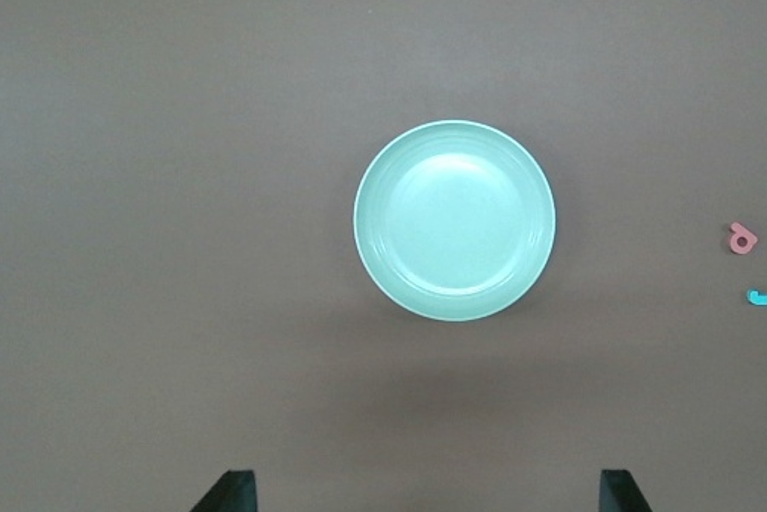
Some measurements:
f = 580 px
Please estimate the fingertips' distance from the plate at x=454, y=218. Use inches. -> Approximately 17.2 in.
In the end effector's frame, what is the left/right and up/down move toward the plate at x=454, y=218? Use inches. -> Left by 0.1 in, up by 2.8 in.
